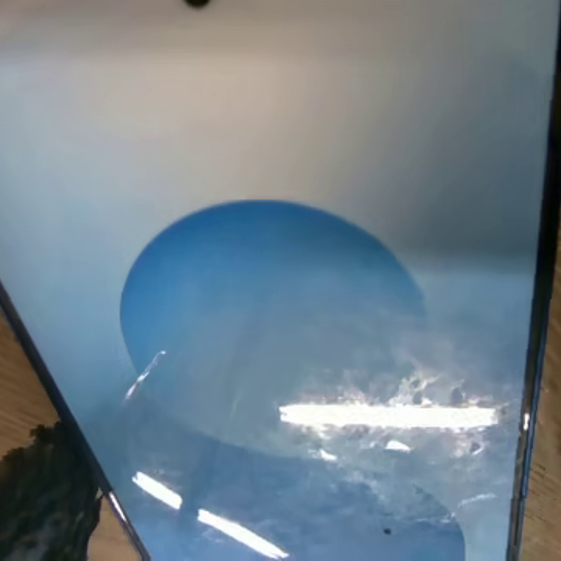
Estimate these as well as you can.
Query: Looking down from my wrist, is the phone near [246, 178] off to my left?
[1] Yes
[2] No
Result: [1] Yes
